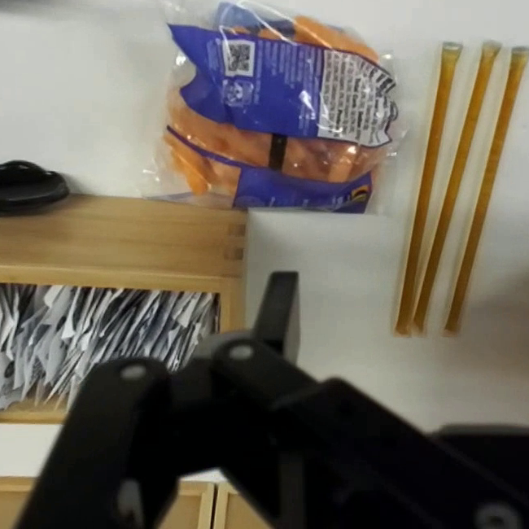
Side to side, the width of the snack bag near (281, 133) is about 94 millimetres.
